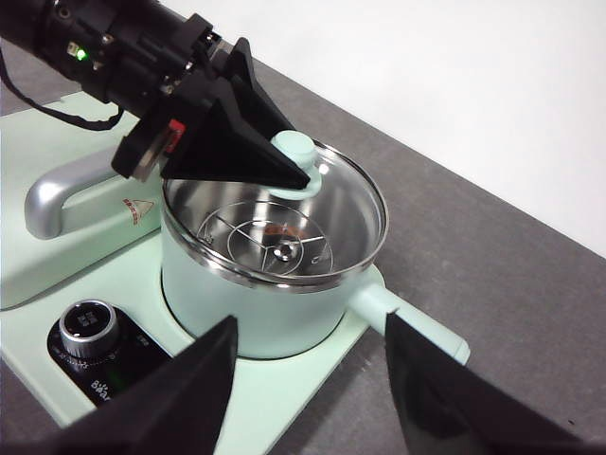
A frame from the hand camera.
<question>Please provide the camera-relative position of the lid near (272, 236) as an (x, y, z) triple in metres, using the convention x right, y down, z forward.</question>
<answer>(-0.032, 0.009, 0.355)</answer>
